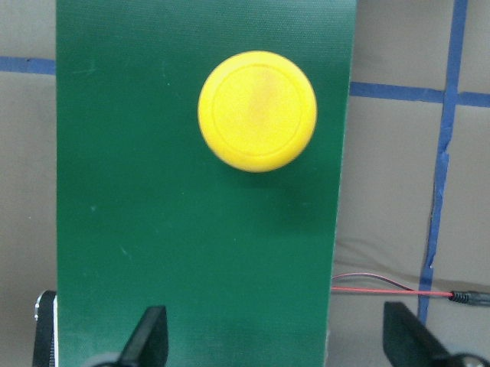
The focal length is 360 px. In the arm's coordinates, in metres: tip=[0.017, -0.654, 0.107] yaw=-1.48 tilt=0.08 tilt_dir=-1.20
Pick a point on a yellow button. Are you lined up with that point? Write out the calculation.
Yellow button: at (257, 101)
Going straight down, the gripper lands at: (263, 283)
Error right in the picture ≈ -0.006 m
Error up in the picture ≈ 0.092 m
Picture right, in the arm's axes = (cos(yaw), sin(yaw)) = (cos(-1.48), sin(-1.48)) = (0.091, -0.996)
Picture up, in the arm's axes = (-sin(yaw), cos(yaw)) = (0.996, 0.091)
Move = error right × picture right + error up × picture up = -0.006 × (0.091, -0.996) + 0.092 × (0.996, 0.091) = (0.091, 0.014) m
Target = tip + move = (0.017, -0.654) + (0.091, 0.014) = (0.108, -0.640) m
Length of the move = √(0.091² + 0.014²) = 0.092 m
Lined up (within 0.02 m)? 0.092 ≥ 0.02, so no
